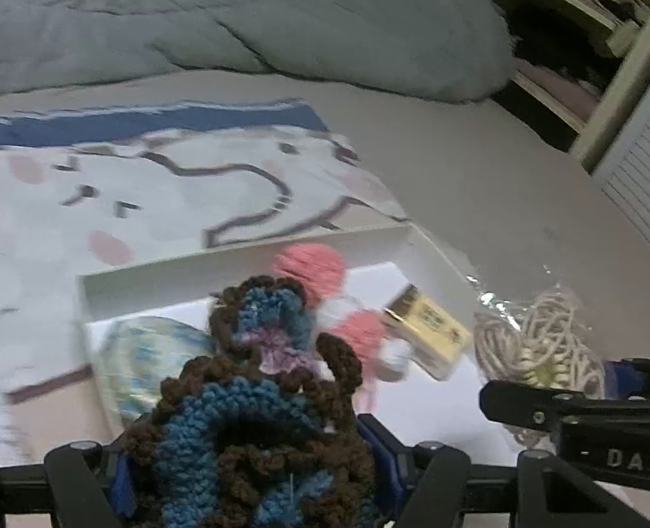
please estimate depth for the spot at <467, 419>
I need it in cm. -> I'd estimate 37.9 cm.
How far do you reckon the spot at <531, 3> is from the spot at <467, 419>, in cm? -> Estimated: 128.8 cm.
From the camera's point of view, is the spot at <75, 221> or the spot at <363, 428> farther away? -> The spot at <75, 221>, I'd say.
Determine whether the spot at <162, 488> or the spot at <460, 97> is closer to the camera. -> The spot at <162, 488>, I think.
